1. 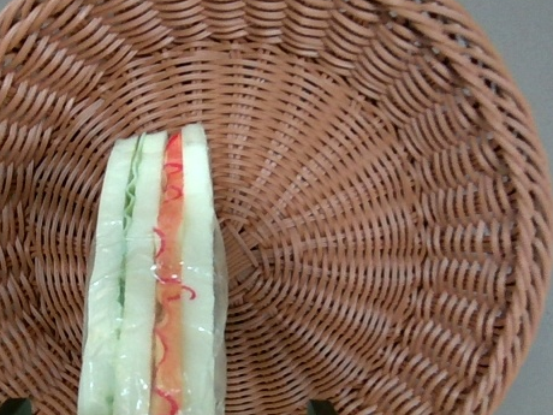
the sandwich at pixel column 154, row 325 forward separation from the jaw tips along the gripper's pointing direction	1.4 centimetres.
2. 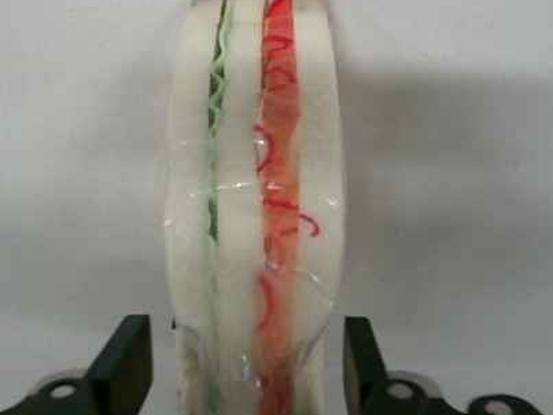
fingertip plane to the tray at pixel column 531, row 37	4.1 centimetres.
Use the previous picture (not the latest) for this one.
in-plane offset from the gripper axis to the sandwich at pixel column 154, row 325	Left: 0.7 centimetres; up: 2.6 centimetres.
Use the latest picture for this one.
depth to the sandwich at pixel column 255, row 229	13.9 centimetres.
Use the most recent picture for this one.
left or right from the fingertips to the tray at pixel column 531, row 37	Right.
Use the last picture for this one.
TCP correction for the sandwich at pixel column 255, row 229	Right: 0.3 centimetres; up: 4.0 centimetres.
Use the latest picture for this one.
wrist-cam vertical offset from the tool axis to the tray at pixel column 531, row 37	Up: 9.3 centimetres.
